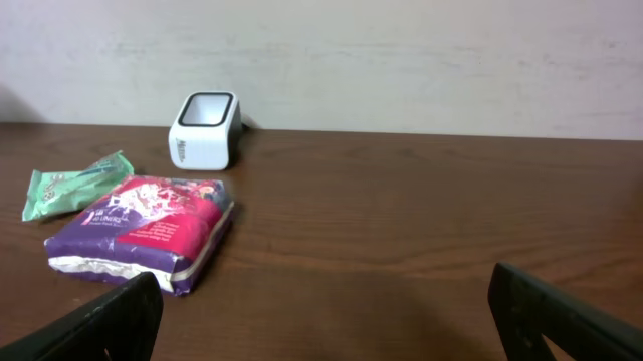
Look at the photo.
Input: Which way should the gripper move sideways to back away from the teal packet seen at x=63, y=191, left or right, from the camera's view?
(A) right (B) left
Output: A
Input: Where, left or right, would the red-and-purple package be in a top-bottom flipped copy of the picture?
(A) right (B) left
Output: B
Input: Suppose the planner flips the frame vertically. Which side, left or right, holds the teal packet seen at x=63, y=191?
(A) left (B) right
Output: A
